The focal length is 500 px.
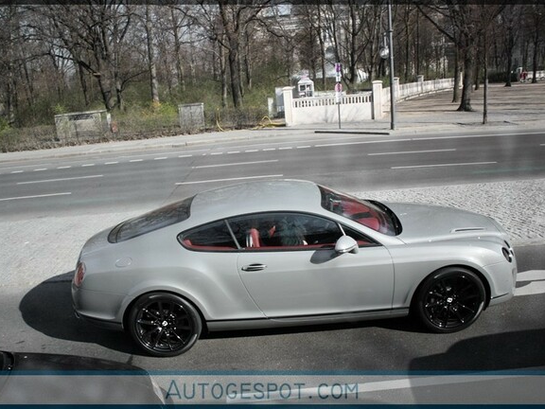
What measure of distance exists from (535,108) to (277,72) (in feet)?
91.8

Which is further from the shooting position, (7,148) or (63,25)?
(63,25)

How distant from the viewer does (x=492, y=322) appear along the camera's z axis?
15.1ft

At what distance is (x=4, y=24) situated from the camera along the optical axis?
113 feet

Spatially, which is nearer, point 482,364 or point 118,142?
point 482,364

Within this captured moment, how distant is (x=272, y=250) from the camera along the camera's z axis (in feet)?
14.3

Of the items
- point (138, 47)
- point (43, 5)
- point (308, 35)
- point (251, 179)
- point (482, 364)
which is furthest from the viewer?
point (308, 35)

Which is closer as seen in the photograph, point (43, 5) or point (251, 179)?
point (251, 179)

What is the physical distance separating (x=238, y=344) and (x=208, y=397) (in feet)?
2.75

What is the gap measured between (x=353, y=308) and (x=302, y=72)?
48419 mm

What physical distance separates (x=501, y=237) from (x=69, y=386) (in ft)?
12.6

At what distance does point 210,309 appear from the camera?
437cm

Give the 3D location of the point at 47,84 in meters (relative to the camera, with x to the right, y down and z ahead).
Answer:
(-19.66, -10.48, 44.00)

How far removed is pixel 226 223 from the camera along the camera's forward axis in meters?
4.46

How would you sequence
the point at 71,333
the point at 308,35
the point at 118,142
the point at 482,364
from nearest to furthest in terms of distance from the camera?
the point at 482,364, the point at 71,333, the point at 118,142, the point at 308,35

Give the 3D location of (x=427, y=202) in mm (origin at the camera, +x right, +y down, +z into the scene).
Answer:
(2751, -42, 8821)

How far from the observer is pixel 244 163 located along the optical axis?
661 inches

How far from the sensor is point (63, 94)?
43756 mm

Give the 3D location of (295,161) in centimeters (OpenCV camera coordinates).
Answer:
(75, -139, 1615)

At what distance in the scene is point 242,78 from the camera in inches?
2138

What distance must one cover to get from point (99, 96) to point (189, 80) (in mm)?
9059

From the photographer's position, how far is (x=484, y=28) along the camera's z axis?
864 inches

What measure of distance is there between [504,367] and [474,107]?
1231 inches
